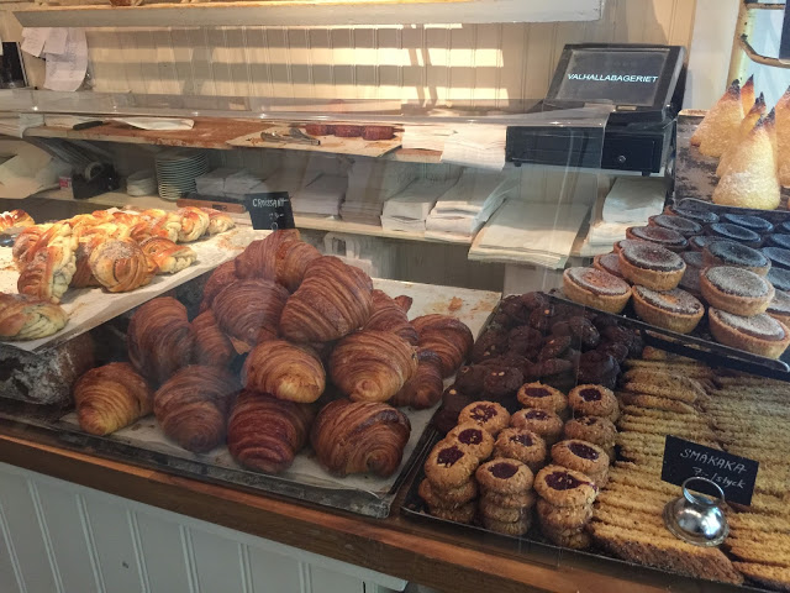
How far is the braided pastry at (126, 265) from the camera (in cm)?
122.8
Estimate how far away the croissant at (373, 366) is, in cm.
98.2
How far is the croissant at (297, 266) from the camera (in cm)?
108.3
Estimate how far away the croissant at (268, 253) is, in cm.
112.1
